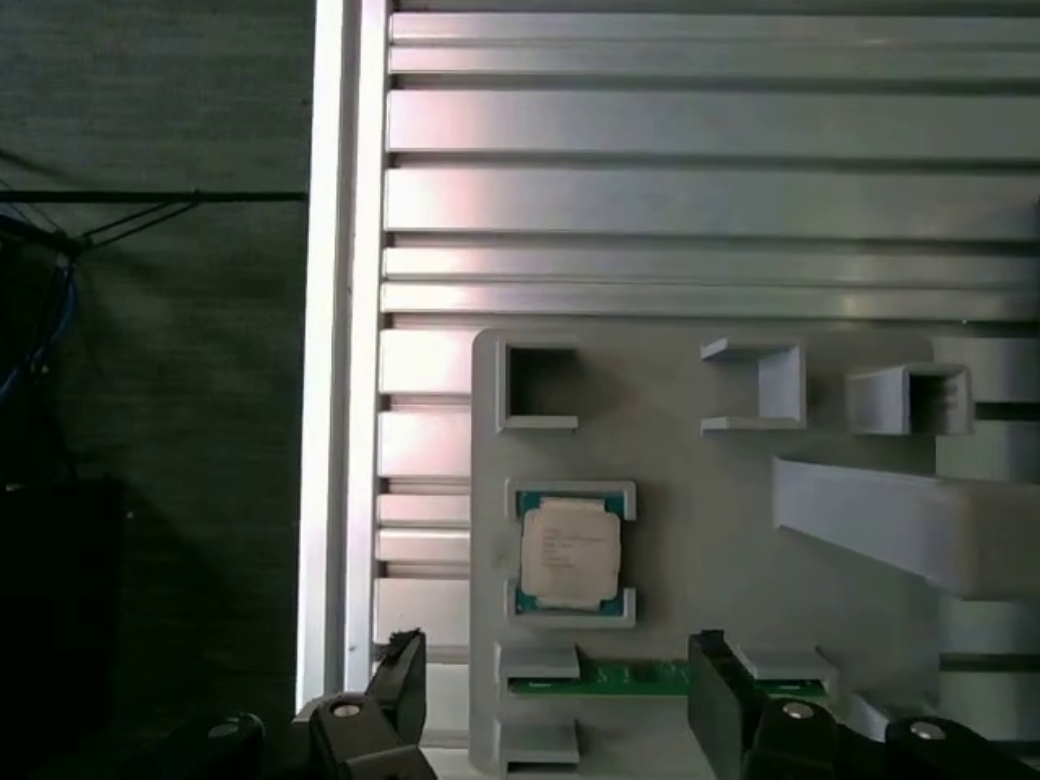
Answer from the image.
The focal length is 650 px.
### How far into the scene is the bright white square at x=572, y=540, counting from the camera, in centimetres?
28.5 centimetres

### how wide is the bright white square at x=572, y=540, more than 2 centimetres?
Yes

